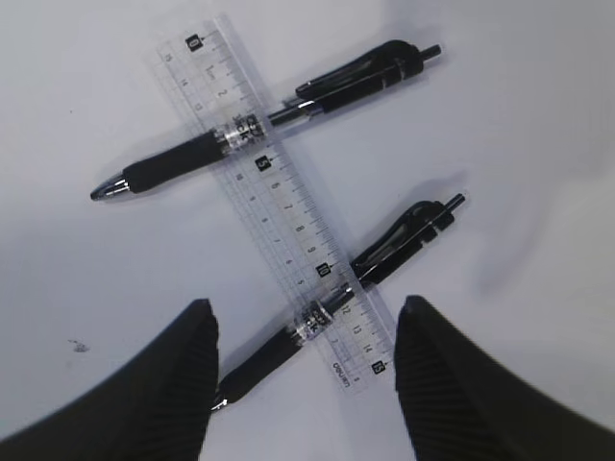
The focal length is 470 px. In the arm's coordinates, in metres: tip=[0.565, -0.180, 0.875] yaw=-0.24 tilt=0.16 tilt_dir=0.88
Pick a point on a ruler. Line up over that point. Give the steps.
Ruler: at (279, 206)
Where the gripper would land: (289, 226)
Error right in the image ≈ -0.003 m
Error up in the image ≈ 0.009 m
Image right, in the arm's axes = (cos(yaw), sin(yaw)) = (cos(-0.24), sin(-0.24)) = (0.971, -0.238)
Image up, in the arm's axes = (-sin(yaw), cos(yaw)) = (0.238, 0.971)
Move = error right · image right + error up · image up = -0.003 · (0.971, -0.238) + 0.009 · (0.238, 0.971) = (-0.001, 0.009) m
New position = tip + move = (0.565, -0.180) + (-0.001, 0.009) = (0.564, -0.171) m
Length of the move = √((-0.001)² + 0.009²) = 0.009 m
Lined up already (within 0.02 m)? 0.009 < 0.02, so yes
